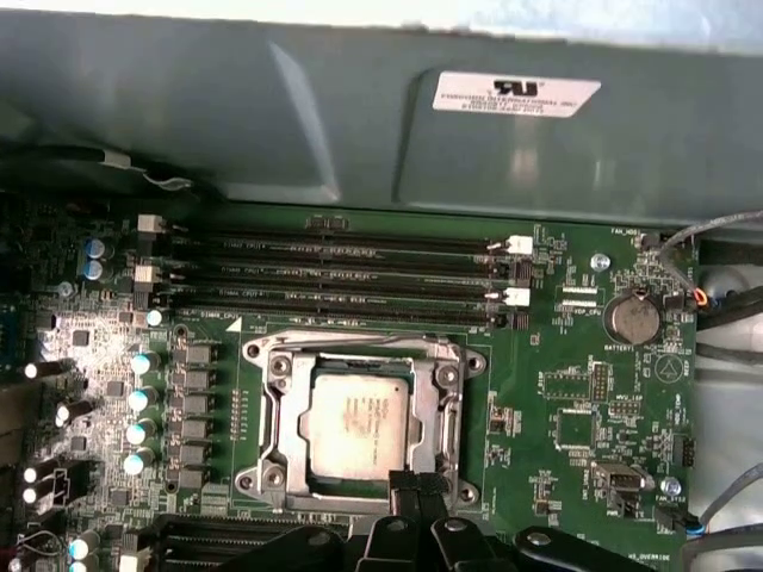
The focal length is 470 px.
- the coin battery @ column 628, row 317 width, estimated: 0.022 meters.
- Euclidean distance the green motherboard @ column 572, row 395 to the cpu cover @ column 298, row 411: 0.117 meters.
